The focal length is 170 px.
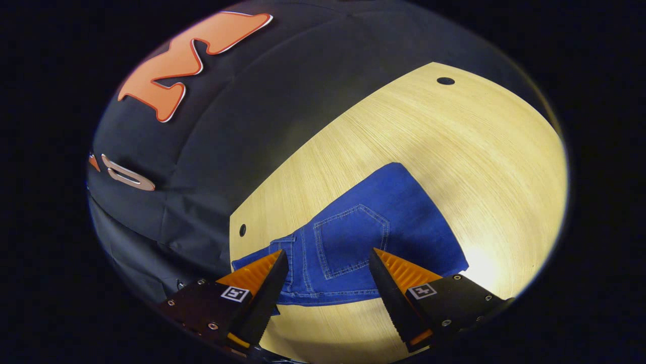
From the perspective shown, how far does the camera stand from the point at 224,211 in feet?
1.922

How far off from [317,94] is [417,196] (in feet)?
1.125

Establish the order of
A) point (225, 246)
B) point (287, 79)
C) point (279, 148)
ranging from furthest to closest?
point (225, 246)
point (279, 148)
point (287, 79)

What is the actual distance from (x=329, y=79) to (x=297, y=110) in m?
0.126

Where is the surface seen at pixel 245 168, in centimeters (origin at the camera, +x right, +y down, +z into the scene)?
(-24.6, -6.3, 45.8)

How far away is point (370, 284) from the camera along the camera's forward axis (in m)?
0.170

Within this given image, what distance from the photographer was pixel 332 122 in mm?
442

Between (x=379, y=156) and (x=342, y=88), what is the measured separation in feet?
0.772

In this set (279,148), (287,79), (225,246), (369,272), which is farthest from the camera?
(225,246)

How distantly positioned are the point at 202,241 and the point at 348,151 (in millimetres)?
793

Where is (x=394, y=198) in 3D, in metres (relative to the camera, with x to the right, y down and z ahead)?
(0.100, 0.021, 0.213)

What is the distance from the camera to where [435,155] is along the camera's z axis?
22.2 centimetres

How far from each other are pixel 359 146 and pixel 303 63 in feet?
0.840

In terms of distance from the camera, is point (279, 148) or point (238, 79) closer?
point (238, 79)

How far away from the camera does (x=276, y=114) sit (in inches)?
13.86

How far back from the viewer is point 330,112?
411 mm

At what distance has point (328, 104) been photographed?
0.383 m

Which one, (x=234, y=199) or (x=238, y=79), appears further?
(x=234, y=199)

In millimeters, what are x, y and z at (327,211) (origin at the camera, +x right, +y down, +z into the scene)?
(6, 50, 274)

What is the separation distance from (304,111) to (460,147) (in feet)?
1.198

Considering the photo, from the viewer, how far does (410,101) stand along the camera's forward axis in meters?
0.297

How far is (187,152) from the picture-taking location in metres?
0.317

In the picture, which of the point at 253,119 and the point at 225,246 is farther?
the point at 225,246
